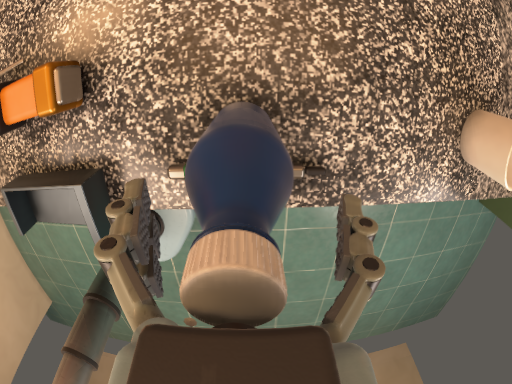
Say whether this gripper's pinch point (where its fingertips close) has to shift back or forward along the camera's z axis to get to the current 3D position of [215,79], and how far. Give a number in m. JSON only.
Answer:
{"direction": "forward", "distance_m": 0.086}

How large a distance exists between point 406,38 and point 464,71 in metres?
0.12

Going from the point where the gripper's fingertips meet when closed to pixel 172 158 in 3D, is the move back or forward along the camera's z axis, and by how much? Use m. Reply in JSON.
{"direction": "forward", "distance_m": 0.125}

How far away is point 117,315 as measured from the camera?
617 millimetres

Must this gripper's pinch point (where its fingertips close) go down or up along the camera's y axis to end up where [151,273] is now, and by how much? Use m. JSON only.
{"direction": "down", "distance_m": 0.030}

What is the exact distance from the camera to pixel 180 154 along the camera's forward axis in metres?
0.27

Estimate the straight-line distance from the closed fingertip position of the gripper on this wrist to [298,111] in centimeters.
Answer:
15.4

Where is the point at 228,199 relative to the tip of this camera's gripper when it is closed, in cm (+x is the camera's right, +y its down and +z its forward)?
(-0.4, -0.7, -5.5)

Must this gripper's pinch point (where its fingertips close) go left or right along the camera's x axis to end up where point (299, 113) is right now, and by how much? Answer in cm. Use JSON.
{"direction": "right", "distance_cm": 5.5}

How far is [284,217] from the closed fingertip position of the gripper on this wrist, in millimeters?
1269

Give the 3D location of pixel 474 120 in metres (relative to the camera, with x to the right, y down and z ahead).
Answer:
(0.319, -0.105, 0.233)

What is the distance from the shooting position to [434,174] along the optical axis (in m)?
0.29

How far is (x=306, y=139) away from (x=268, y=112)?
0.177ft

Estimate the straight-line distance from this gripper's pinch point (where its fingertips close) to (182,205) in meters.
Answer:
0.18

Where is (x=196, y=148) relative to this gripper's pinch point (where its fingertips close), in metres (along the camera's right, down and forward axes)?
(-0.026, -0.033, -0.021)

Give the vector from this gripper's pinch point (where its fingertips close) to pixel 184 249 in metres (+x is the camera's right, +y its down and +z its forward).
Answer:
(-0.462, 0.367, 1.338)

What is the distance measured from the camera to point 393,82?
0.23 metres

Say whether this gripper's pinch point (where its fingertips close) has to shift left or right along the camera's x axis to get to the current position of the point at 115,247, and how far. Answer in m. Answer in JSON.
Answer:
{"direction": "left", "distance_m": 0.048}

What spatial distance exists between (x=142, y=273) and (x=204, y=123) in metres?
0.19

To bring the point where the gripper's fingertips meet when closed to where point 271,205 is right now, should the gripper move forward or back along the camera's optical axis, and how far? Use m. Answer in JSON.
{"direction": "back", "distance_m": 0.046}
